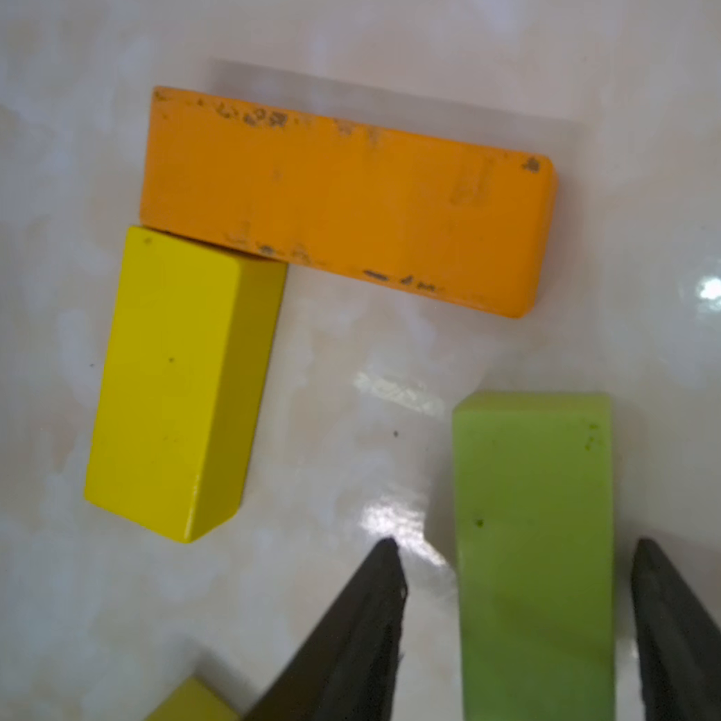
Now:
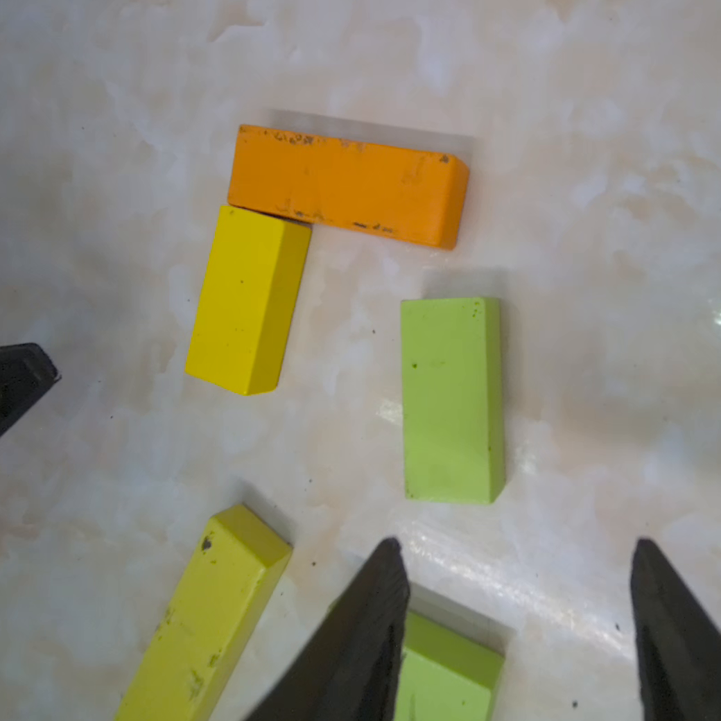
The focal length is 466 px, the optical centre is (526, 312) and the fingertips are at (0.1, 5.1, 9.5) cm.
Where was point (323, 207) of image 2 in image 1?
[308, 240]
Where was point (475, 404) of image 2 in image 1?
[589, 595]
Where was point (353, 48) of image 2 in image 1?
out of view
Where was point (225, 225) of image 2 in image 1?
[139, 261]
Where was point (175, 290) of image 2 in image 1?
[69, 348]
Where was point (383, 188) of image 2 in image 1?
[418, 212]
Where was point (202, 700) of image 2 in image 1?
out of view
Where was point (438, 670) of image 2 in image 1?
out of view
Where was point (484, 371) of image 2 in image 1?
[607, 542]
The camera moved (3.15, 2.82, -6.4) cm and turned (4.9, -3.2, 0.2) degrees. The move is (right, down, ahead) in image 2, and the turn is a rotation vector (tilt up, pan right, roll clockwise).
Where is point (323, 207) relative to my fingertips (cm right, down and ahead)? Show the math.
Match in image 1: (308, 240)
Lens distortion: small
Without the rotation = (308, 240) rotated by (-4.9, 3.2, -0.2) degrees = (341, 282)
Shift in y = 282 - 207 = 75 px
Pixels from centre = 282 - 312 = -30 px
Depth = (focal length * move down - pixels from centre * move ahead) / shift = (466 * 2.82 - (-30) * (-6.4)) / 75 = (1314.12 - 192) / 75 = 1122.12 / 75 = 15.0 cm
Right of the camera ≈ -6.5 cm
Down from the camera ≈ -3.1 cm
Offset = (right, down, depth) - fingertips = (-6.5, -3.1, 15.0) - (0.1, 5.1, 9.5) = (-6.6, -8.2, 5.5) cm
If I closed now, would that point be between the fingertips? no
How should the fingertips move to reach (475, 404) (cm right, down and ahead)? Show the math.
Match in image 1: (589, 595)
Lens distortion: small
Without the rotation = (589, 595) rotated by (-4.9, 3.2, -0.2) degrees = (621, 656)
Shift in y = 656 - 404 = 252 px
Pixels from centre = 656 - 312 = 344 px
Depth = (focal length * move down - pixels from centre * move ahead) / shift = (466 * 2.82 - 344 * (-6.4)) / 252 = (1314.12 - (-2201.6)) / 252 = 3515.72 / 252 = 14.0 cm
Right of the camera ≈ -1.5 cm
Down from the camera ≈ 2.5 cm
Offset = (right, down, depth) - fingertips = (-1.5, 2.5, 14.0) - (0.1, 5.1, 9.5) = (-1.6, -2.6, 4.5) cm
If I closed now, would that point be between the fingertips? no
